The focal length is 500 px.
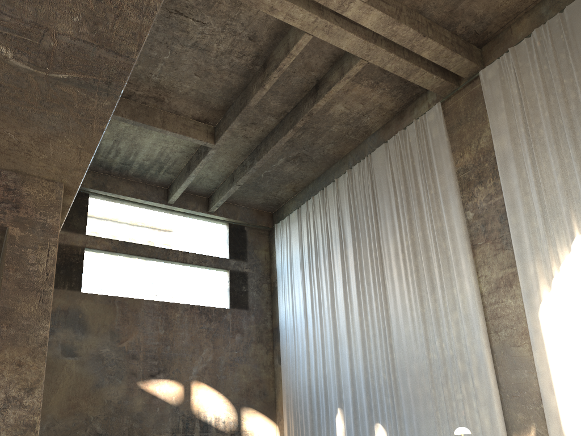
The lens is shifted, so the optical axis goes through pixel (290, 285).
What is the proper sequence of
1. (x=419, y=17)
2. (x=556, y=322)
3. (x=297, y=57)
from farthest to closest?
1. (x=297, y=57)
2. (x=419, y=17)
3. (x=556, y=322)

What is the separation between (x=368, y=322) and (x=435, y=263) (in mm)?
2559

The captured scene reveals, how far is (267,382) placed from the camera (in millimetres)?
16641

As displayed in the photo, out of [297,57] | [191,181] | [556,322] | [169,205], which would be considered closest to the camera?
[556,322]

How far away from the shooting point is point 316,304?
1502 cm

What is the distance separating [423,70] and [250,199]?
7902 mm

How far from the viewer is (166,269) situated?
42681 mm

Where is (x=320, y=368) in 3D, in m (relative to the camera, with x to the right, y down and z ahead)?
(0.86, 2.41, 14.43)

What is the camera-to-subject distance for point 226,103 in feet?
40.9

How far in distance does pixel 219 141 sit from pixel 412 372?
7571 millimetres

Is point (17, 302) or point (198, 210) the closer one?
point (17, 302)

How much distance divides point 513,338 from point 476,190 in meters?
3.28

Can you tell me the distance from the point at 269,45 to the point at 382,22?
2484mm

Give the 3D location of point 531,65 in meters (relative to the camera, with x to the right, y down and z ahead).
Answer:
(4.72, -4.32, 9.77)

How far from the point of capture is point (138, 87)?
38.6ft

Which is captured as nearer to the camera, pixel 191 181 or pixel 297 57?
pixel 297 57

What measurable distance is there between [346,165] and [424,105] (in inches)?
121

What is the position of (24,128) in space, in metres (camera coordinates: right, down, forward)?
(-2.29, -1.36, 4.29)

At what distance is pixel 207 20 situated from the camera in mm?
10027

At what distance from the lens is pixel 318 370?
1457 cm

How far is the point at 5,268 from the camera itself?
4652mm

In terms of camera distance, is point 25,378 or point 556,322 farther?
point 556,322

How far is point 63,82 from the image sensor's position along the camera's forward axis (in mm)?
3794
